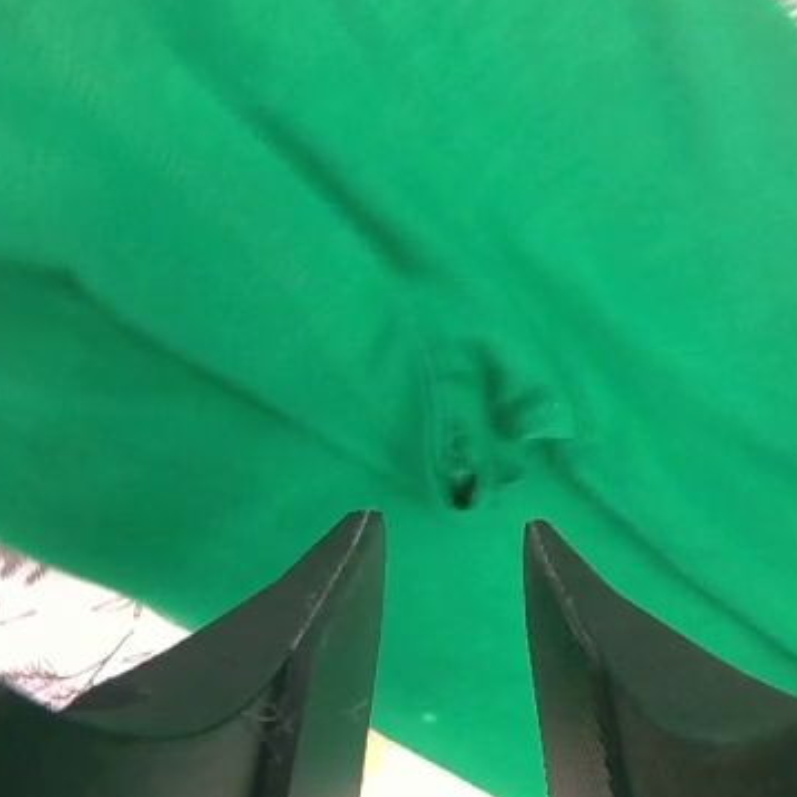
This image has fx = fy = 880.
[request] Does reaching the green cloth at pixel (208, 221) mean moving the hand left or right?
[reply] In this image, the green cloth at pixel (208, 221) sits on the gripper's left.
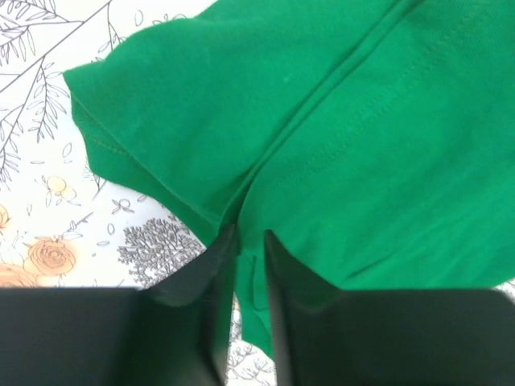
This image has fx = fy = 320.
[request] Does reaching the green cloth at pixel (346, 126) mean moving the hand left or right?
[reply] In this image, the green cloth at pixel (346, 126) sits on the gripper's right.
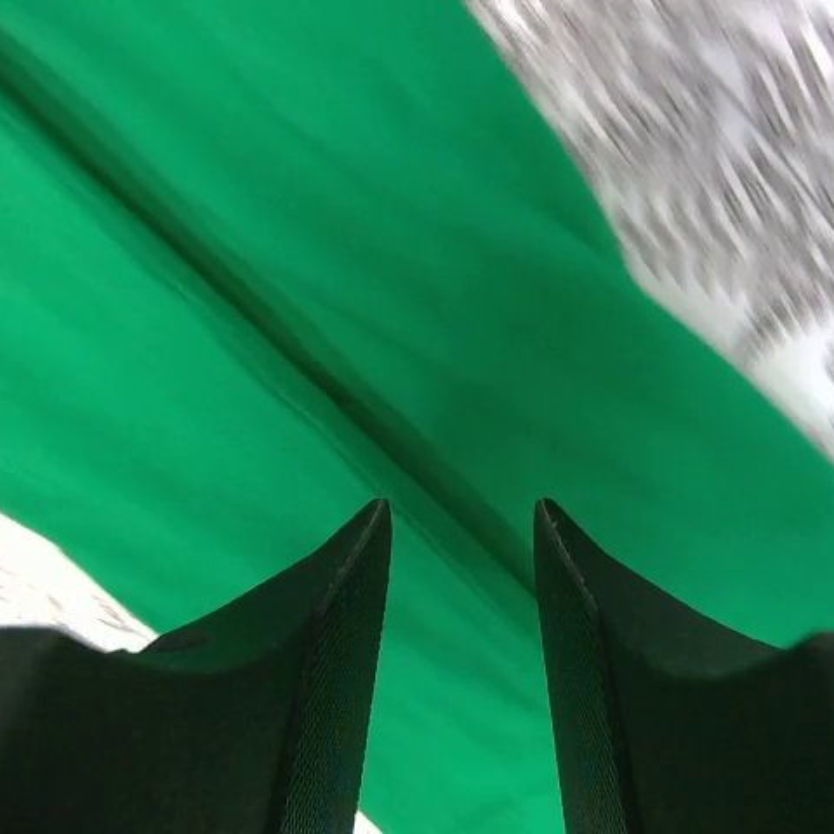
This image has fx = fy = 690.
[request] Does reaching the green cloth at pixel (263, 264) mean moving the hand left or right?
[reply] In this image, the green cloth at pixel (263, 264) sits on the gripper's left.
